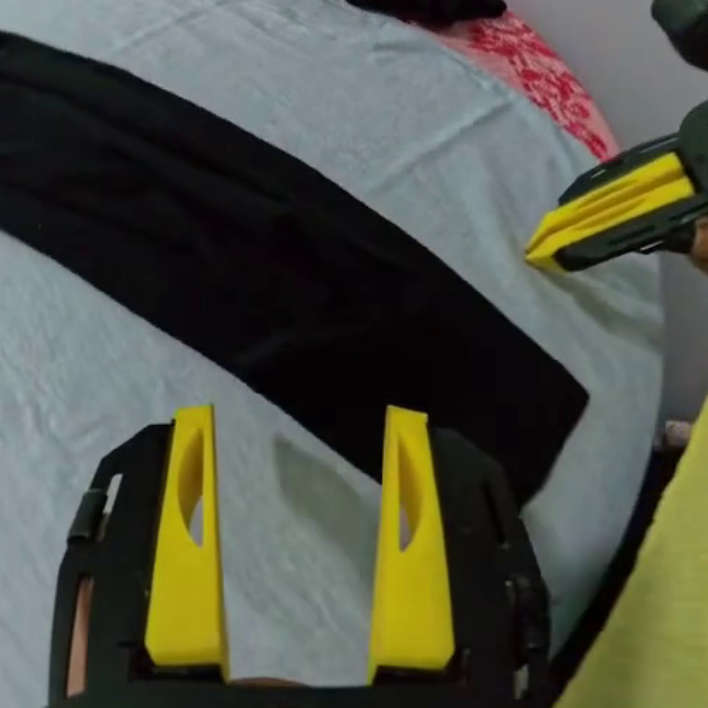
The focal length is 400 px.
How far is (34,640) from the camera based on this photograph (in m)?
0.164

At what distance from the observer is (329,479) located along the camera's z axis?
0.246 meters

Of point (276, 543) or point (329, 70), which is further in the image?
point (329, 70)

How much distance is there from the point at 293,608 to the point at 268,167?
12.81 inches

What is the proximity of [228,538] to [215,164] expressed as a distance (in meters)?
0.282

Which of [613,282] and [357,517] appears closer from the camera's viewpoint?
[357,517]

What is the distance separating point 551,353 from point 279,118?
1.017 ft

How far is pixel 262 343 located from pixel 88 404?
0.127 metres

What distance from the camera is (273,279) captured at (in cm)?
27.3

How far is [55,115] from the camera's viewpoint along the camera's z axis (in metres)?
0.274

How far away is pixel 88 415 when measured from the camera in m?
0.224

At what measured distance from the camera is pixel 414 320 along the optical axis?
286 mm

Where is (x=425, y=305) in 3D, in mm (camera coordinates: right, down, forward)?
(52, -36, 291)

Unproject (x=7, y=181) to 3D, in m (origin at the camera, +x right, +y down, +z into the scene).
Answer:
(-0.294, -0.168, 0.250)

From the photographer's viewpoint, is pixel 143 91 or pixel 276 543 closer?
pixel 276 543

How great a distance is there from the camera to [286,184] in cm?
29.8

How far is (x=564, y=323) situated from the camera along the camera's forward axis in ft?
1.078

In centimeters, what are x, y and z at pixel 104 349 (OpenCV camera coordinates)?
(-17.1, -0.8, 23.9)

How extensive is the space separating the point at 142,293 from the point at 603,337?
0.393 m

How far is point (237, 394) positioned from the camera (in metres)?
0.249

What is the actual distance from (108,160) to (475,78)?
41.0 cm
